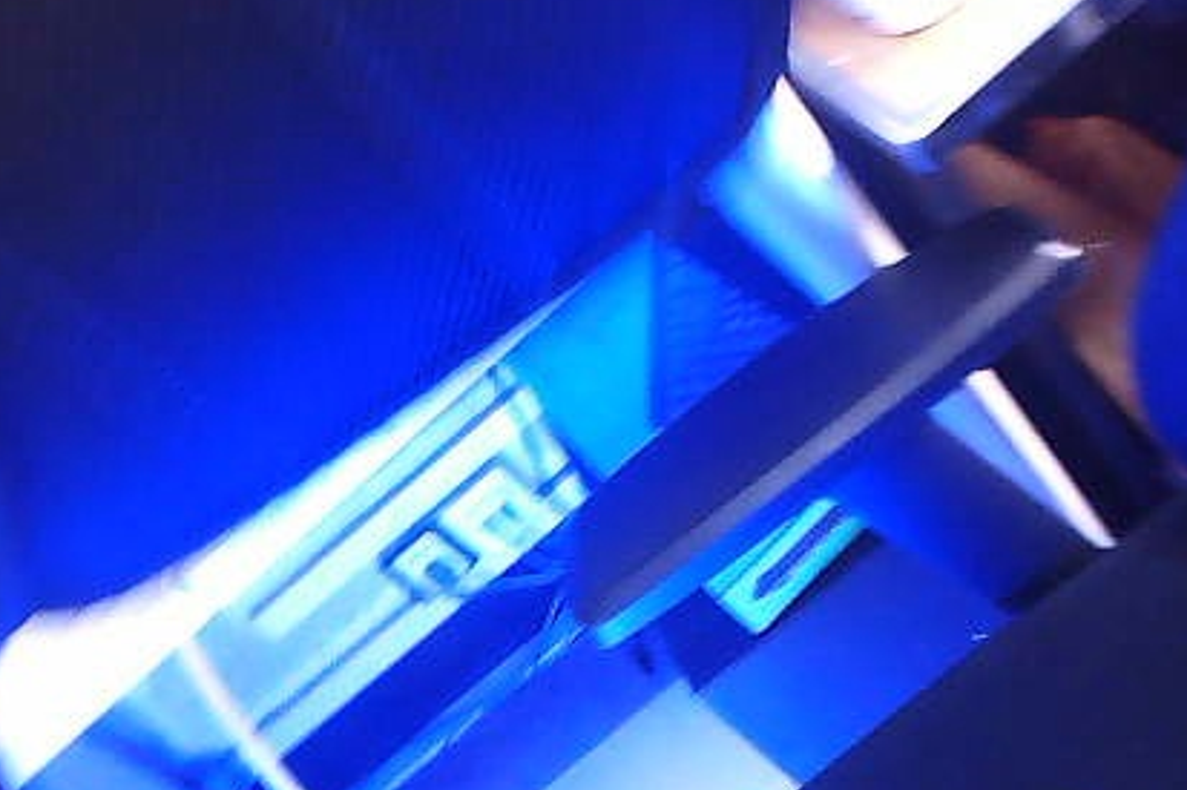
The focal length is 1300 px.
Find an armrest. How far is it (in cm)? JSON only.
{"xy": [892, 346], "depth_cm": 55.0}
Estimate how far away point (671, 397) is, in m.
0.88
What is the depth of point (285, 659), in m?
1.38
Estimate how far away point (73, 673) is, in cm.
60.5
